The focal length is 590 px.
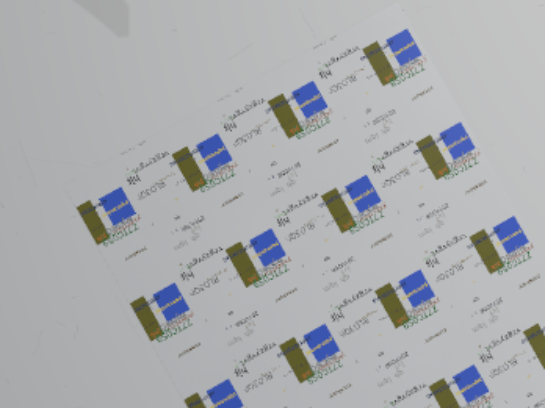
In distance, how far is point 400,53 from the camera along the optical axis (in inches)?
12.69

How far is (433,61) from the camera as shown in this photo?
32.0 cm

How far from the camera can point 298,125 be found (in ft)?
1.081

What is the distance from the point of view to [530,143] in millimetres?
311

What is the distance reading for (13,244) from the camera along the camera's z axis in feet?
1.149

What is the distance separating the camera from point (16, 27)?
0.354 meters

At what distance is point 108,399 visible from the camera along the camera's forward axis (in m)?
0.340

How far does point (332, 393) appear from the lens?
322 millimetres

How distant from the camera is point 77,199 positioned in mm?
346
